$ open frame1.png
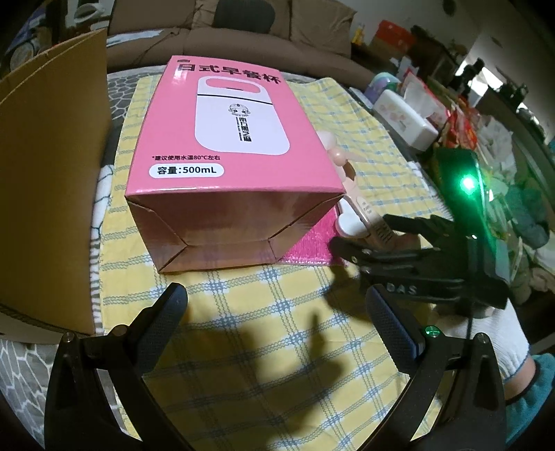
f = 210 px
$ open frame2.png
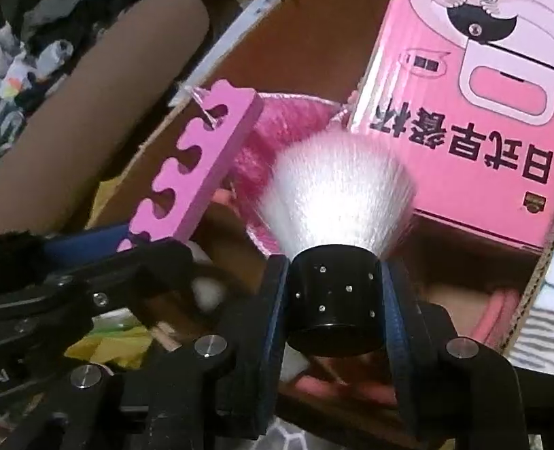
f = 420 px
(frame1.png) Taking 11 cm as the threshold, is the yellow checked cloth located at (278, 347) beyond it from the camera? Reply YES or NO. YES
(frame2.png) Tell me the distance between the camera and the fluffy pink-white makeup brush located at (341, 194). approximately 12.1 cm
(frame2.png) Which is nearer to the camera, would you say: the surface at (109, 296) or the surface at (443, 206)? the surface at (109, 296)
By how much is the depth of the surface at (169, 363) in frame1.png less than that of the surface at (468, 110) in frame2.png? 4.3 cm
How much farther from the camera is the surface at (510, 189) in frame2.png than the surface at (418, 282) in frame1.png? 4.3 cm
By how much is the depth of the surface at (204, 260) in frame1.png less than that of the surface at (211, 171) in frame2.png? 2.1 cm
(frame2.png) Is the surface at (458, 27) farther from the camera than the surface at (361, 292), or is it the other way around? the surface at (458, 27)
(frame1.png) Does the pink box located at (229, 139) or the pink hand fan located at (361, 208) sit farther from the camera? the pink hand fan
